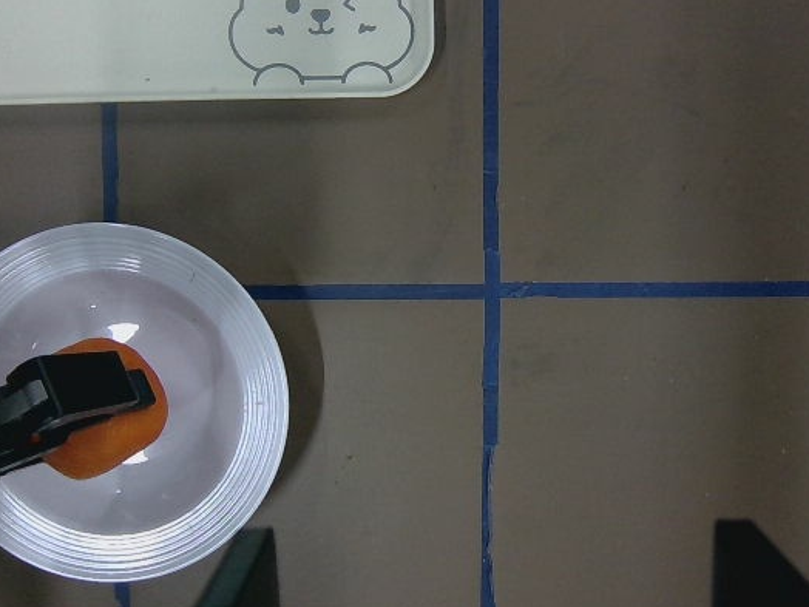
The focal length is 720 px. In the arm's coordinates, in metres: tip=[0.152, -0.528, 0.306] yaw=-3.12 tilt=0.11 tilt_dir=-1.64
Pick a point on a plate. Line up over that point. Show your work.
Plate: pixel (119, 281)
Where the gripper would land: (453, 367)
Offset right in the picture ≈ -0.207 m
Offset up in the picture ≈ 0.061 m
Picture right, in the arm's axes = (cos(yaw), sin(yaw)) = (cos(-3.12), sin(-3.12)) = (-1.000, -0.022)
Picture up, in the arm's axes = (-sin(yaw), cos(yaw)) = (0.022, -1.000)
Move = offset right × picture right + offset up × picture up = -0.207 × (-1.000, -0.022) + 0.061 × (0.022, -1.000) = (0.208, -0.056) m
Target = tip + move = (0.152, -0.528) + (0.208, -0.056) = (0.360, -0.584) m
Distance to move = √(0.208² + (-0.056)²) = 0.215 m
Lined up before the move (within 0.02 m)? 0.215 ≥ 0.02, so no
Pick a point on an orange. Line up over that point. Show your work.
Orange: pixel (96, 450)
Where the gripper would land: (453, 367)
Offset right in the picture ≈ -0.191 m
Offset up in the picture ≈ -0.027 m
Picture right, in the arm's axes = (cos(yaw), sin(yaw)) = (cos(-3.12), sin(-3.12)) = (-1.000, -0.022)
Picture up, in the arm's axes = (-sin(yaw), cos(yaw)) = (0.022, -1.000)
Move = offset right × picture right + offset up × picture up = -0.191 × (-1.000, -0.022) + (-0.027) × (0.022, -1.000) = (0.190, 0.031) m
Target = tip + move = (0.152, -0.528) + (0.190, 0.031) = (0.342, -0.497) m
Distance to move = √(0.190² + 0.031²) = 0.193 m
Lined up before the move (within 0.02 m)? 0.193 ≥ 0.02, so no
